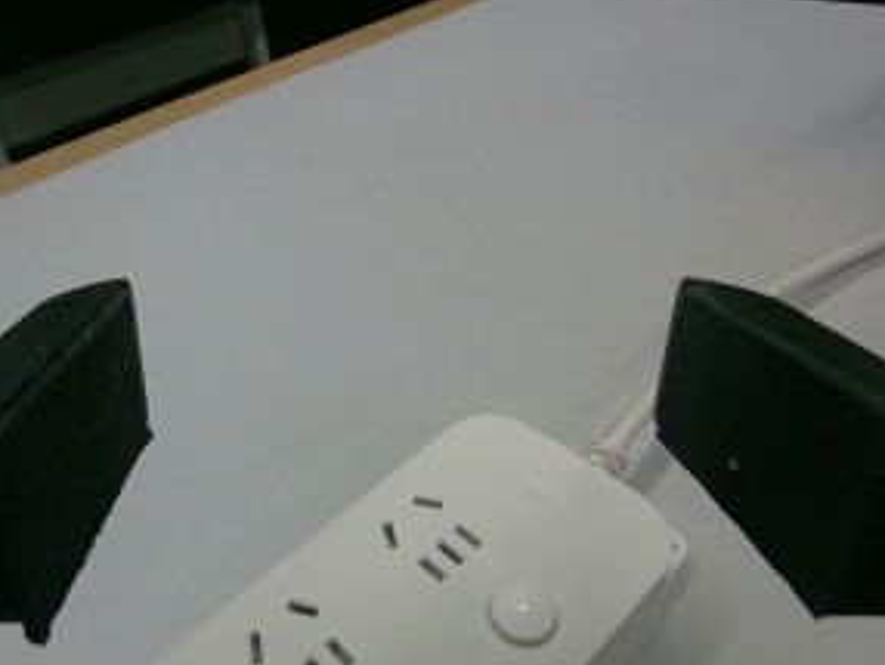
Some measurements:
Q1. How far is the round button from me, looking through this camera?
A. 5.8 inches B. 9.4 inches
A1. A.

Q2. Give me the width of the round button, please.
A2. 0.6 inches.

